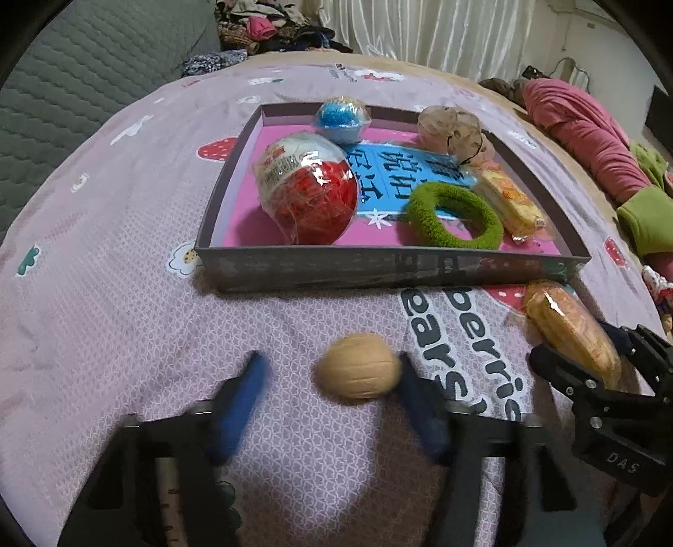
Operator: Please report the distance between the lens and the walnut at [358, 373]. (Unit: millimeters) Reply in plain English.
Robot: That's 103 mm.
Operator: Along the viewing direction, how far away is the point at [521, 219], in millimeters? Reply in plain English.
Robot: 160 mm or so.
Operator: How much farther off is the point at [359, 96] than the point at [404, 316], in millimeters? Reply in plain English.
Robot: Just about 183 mm.
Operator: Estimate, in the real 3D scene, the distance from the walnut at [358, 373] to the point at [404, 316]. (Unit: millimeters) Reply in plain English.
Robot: approx 51 mm
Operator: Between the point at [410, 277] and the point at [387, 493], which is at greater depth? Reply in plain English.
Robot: The point at [410, 277] is the farther one.
